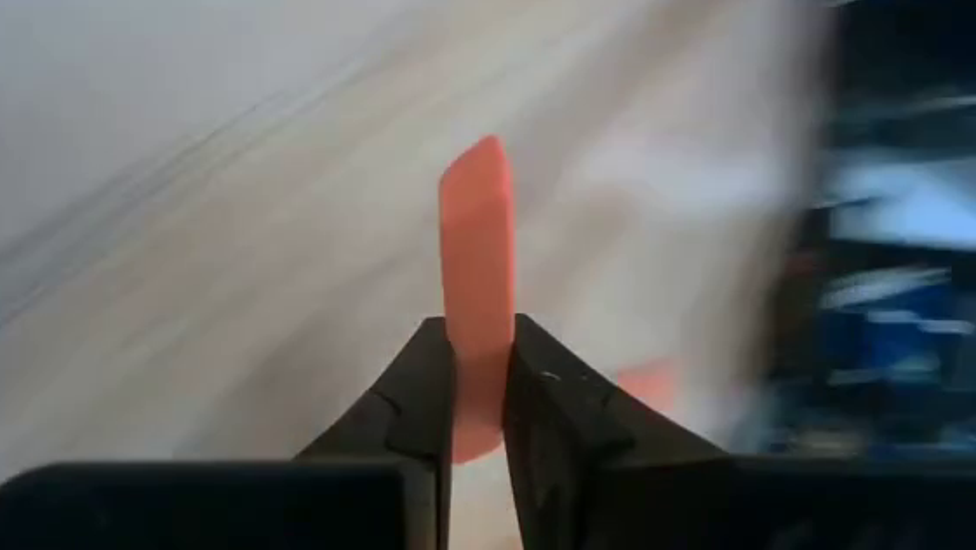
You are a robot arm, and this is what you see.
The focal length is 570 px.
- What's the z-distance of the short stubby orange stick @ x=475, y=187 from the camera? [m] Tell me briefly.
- The short stubby orange stick @ x=475, y=187 is at a depth of 0.09 m.
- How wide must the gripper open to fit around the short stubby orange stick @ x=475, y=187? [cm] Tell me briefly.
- The short stubby orange stick @ x=475, y=187 measures 1 cm across.
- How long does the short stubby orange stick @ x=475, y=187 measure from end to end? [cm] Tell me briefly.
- The overall length of the short stubby orange stick @ x=475, y=187 works out to 5 cm.
